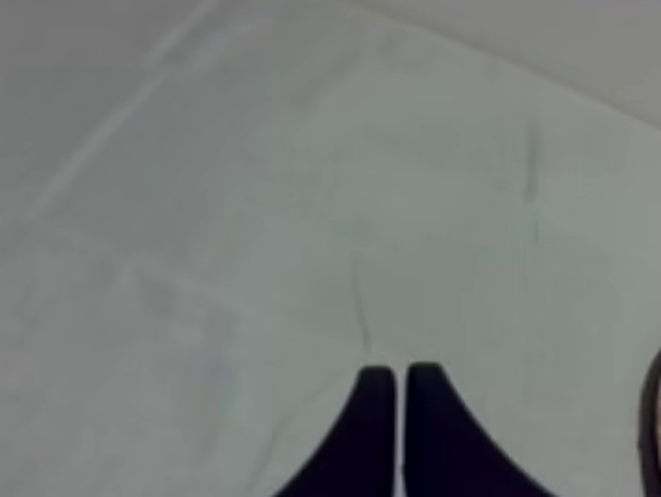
Work out how far point <448, 414> is from the camera's viewpoint.
roughly 103 millimeters
How far would I have to move to get from point <497, 314> to point <174, 414> in a straight line?
roughly 194 millimeters
What's the camera depth reading for point <267, 299>?
roughly 381 millimeters
depth check: point <174, 414> vs point <497, 314>, which is farther
point <497, 314>
What distance is point <208, 242> from the camera at?
roughly 405 millimeters
In the actual world, point <267, 299> is how far from point <193, 303>?
roughly 40 millimeters
Is point <445, 447> further away from the camera than point <193, 303>? Yes or no?
no
